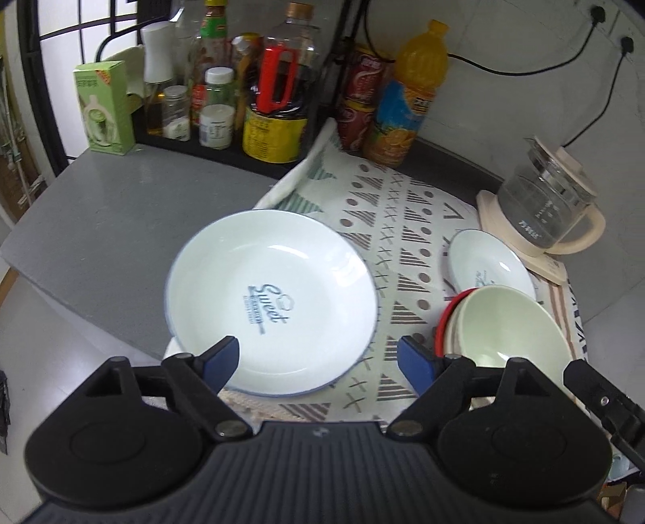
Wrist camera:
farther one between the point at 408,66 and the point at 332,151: the point at 332,151
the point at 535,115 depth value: 0.407 m
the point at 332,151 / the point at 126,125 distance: 0.354 m
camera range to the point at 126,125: 0.375 m
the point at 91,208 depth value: 0.334 m
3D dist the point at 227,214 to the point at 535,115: 0.581 m
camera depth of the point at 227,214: 0.378 m
